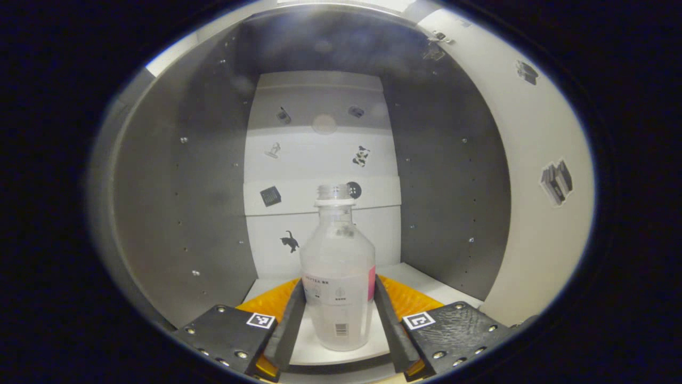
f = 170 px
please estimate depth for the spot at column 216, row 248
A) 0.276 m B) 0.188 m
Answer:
B
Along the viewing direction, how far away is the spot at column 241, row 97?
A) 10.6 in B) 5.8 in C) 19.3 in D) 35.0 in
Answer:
A
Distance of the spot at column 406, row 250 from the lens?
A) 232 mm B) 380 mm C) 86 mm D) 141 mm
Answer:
B
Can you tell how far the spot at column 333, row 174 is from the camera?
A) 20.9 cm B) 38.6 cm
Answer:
B
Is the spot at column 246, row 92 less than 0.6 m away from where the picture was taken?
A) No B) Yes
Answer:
B
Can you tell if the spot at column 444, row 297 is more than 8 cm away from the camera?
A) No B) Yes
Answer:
B
